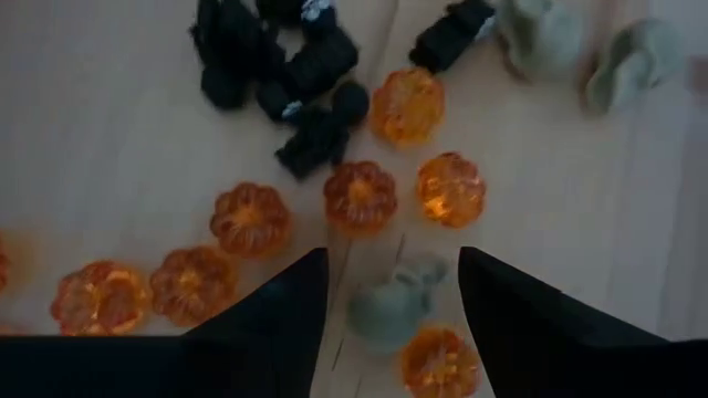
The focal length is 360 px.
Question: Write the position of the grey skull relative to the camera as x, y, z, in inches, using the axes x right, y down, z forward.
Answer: (0.4, 1.3, 4.2)

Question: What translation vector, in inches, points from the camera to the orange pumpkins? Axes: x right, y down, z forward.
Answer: (0.1, 0.0, 4.4)

